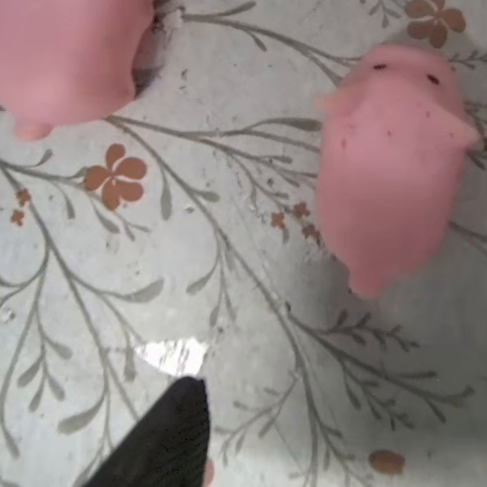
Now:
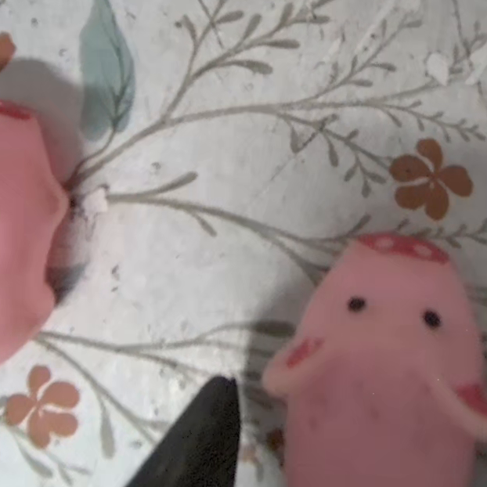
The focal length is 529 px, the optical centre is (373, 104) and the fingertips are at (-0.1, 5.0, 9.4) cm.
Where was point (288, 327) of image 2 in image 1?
[317, 123]
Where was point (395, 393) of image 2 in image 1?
[406, 117]
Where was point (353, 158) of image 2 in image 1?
out of view
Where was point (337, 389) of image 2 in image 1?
[363, 115]
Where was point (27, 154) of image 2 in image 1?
out of view
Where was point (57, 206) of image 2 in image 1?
[148, 13]
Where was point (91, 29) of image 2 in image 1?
out of view
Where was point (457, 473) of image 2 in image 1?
[447, 181]
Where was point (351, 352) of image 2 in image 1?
[375, 90]
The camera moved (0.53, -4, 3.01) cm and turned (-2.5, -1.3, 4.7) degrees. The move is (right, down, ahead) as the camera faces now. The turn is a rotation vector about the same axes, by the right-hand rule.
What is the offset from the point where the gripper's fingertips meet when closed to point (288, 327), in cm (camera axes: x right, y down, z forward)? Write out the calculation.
Match in image 1: (317, 123)
Lens distortion: small
With the camera's turn undone = (317, 123) rotated by (2.5, 1.3, -4.7) degrees = (330, 104)
Shift in y = 104 − 327 = -223 px
Pixels from centre = 104 − 104 = 0 px
Depth = (focal length × move down − pixels from centre × move ahead) / shift = (529 × (-4) − 0 × 3.01) / (-223) = (-2116 − 0) / (-223) = -2116 / (-223) = 9.5 cm
Right of the camera ≈ -1.5 cm
Down from the camera ≈ 3.8 cm
From the fingertips = (right, down, depth) − fingertips = (-1.5, 3.8, 9.5) − (-0.1, 5.0, 9.4) = (-1.4, -1.2, 0.1) cm
Between the fingers? maybe
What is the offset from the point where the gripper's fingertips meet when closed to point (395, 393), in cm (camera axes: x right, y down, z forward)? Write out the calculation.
Match in image 1: (406, 117)
Lens distortion: small
With the camera's turn undone = (406, 117) rotated by (2.5, 1.3, -4.7) degrees = (418, 91)
Shift in y = 91 − 393 = -302 px
Pixels from centre = 91 − 104 = -13 px
Depth = (focal length × move down − pixels from centre × move ahead) / shift = (529 × (-4) − (-13) × 3.01) / (-302) = (-2116 − (-39.13)) / (-302) = -2076.87 / (-302) = 6.9 cm
Right of the camera ≈ 0.3 cm
Down from the camera ≈ 3.5 cm
From the fingertips = (right, down, depth) − fingertips = (0.3, 3.5, 6.9) − (-0.1, 5.0, 9.4) = (0.4, -1.5, -2.5) cm
Between the fingers? no
